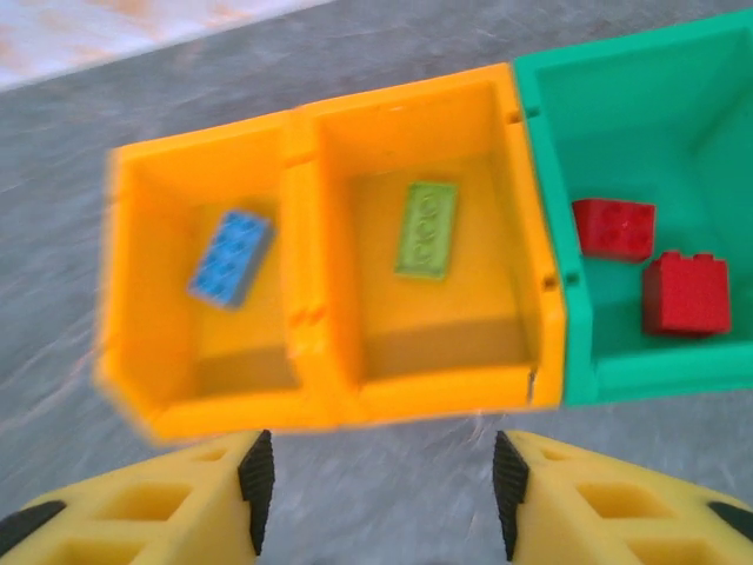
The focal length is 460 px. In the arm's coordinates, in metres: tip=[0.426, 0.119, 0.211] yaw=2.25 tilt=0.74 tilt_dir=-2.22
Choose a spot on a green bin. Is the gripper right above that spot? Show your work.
Green bin: at (612, 71)
Spot straight below the gripper: (453, 418)
Offset right in the picture ~ 0.097 m
Offset up in the picture ~ 0.179 m
Picture right, in the arm's axes = (cos(yaw), sin(yaw)) = (cos(2.25), sin(2.25)) = (-0.628, 0.778)
Picture up, in the arm's axes = (-sin(yaw), cos(yaw)) = (-0.778, -0.628)
Move = offset right * picture right + offset up * picture up = 0.097 * (-0.628, 0.778) + 0.179 * (-0.778, -0.628) = (-0.200, -0.037) m
New position = tip + move = (0.426, 0.119) + (-0.200, -0.037) = (0.226, 0.082) m
Length of the move = sqrt((-0.200)**2 + (-0.037)**2) = 0.203 m
Lined up (within 0.02 m)? 0.203 >= 0.02, so no
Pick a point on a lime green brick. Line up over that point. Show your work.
Lime green brick: at (426, 228)
Spot straight below the gripper: (453, 418)
Offset right in the picture ~ -0.012 m
Offset up in the picture ~ 0.119 m
Picture right, in the arm's axes = (cos(yaw), sin(yaw)) = (cos(2.25), sin(2.25)) = (-0.628, 0.778)
Picture up, in the arm's axes = (-sin(yaw), cos(yaw)) = (-0.778, -0.628)
Move = offset right * picture right + offset up * picture up = -0.012 * (-0.628, 0.778) + 0.119 * (-0.778, -0.628) = (-0.085, -0.084) m
New position = tip + move = (0.426, 0.119) + (-0.085, -0.084) = (0.341, 0.035) m
Length of the move = sqrt((-0.085)**2 + (-0.084)**2) = 0.120 m
Lined up to begin with (within 0.02 m)? 0.120 >= 0.02, so no
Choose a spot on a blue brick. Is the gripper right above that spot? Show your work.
Blue brick: at (231, 257)
Spot straight below the gripper: (453, 418)
Offset right in the picture ~ -0.144 m
Offset up in the picture ~ 0.106 m
Picture right, in the arm's axes = (cos(yaw), sin(yaw)) = (cos(2.25), sin(2.25)) = (-0.628, 0.778)
Picture up, in the arm's axes = (-sin(yaw), cos(yaw)) = (-0.778, -0.628)
Move = offset right * picture right + offset up * picture up = -0.144 * (-0.628, 0.778) + 0.106 * (-0.778, -0.628) = (0.008, -0.179) m
New position = tip + move = (0.426, 0.119) + (0.008, -0.179) = (0.434, -0.060) m
Length of the move = sqrt(0.008**2 + (-0.179)**2) = 0.179 m
Lined up (within 0.02 m)? 0.179 >= 0.02, so no
